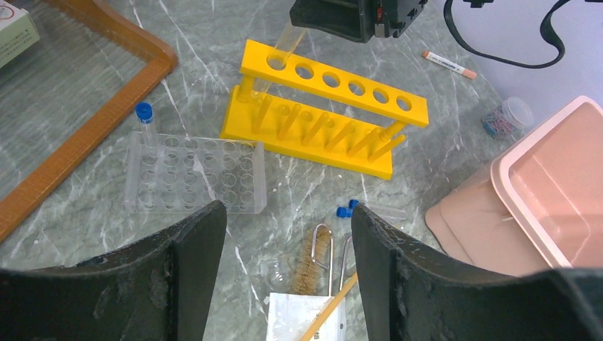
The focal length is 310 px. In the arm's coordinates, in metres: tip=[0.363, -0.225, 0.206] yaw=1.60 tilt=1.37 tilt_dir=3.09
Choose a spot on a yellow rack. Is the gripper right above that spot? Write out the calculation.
Yellow rack: pixel (345, 84)
Going straight down, the gripper lands at: (229, 270)
Offset right in the picture ≈ 0.093 m
Offset up in the picture ≈ 0.192 m
Picture right, in the arm's axes = (cos(yaw), sin(yaw)) = (cos(1.60), sin(1.60)) = (-0.029, 1.000)
Picture up, in the arm's axes = (-sin(yaw), cos(yaw)) = (-1.000, -0.029)
Move = offset right × picture right + offset up × picture up = 0.093 × (-0.029, 1.000) + 0.192 × (-1.000, -0.029) = (-0.195, 0.087) m
Target = tip + move = (0.363, -0.225) + (-0.195, 0.087) = (0.168, -0.138) m
Length of the move = √((-0.195)² + 0.087²) = 0.214 m
Lined up (within 0.02 m)? 0.214 ≥ 0.02, so no
